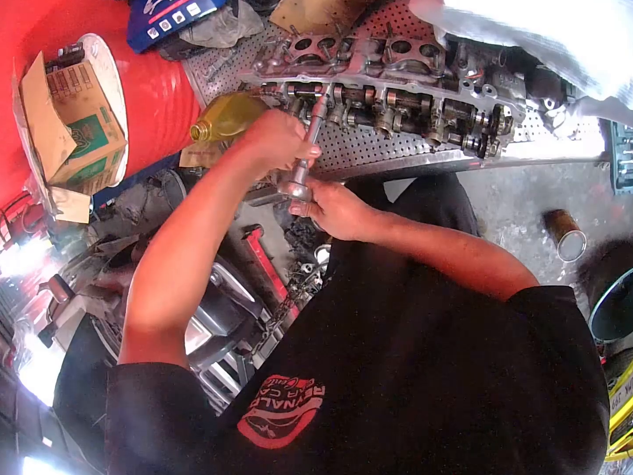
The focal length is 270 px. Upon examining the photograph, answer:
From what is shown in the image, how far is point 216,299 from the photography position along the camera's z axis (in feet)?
4.320

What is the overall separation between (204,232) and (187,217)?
0.024 m

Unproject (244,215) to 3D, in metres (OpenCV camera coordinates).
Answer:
(-0.487, -0.150, 1.798)

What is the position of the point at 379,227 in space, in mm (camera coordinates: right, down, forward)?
(84, -14, 353)

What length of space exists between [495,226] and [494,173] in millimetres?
277

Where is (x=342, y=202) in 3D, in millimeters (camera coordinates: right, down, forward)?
(35, -47, 367)

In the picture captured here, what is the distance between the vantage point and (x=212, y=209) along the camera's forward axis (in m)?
0.261

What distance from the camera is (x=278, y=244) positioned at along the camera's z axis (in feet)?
5.822

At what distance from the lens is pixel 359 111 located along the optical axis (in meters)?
0.455

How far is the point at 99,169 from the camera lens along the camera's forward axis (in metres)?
0.560

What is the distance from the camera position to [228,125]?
1.667 ft

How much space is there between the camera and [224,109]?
498 mm

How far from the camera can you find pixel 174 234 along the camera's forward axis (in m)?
0.248

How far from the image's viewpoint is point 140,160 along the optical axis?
2.363 feet
